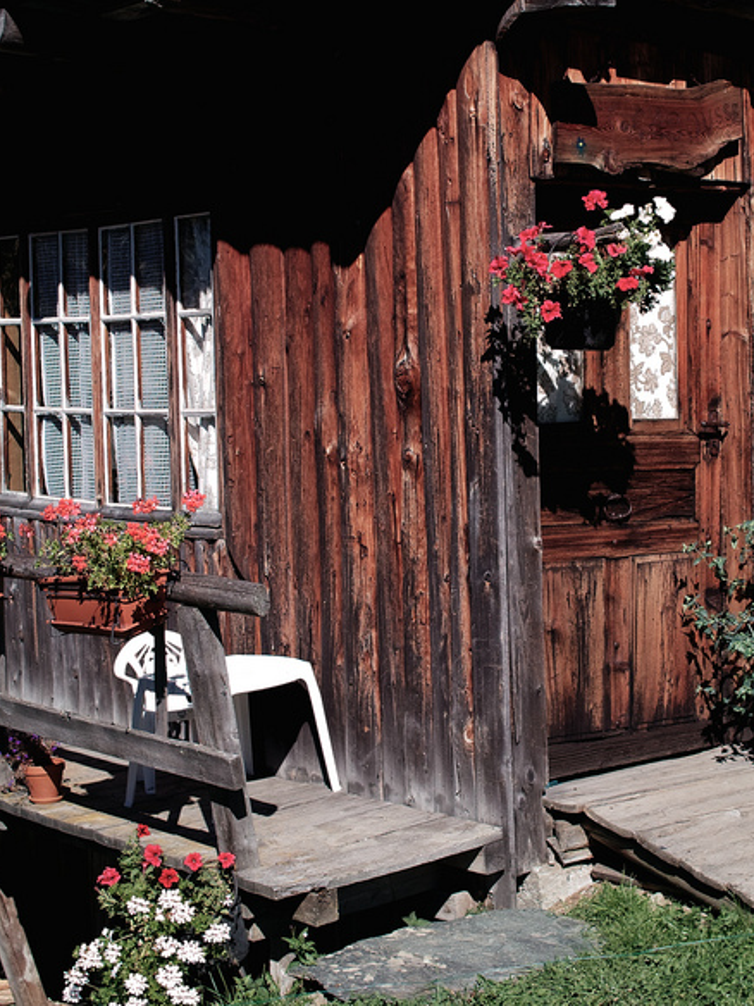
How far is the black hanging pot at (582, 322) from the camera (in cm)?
502.7
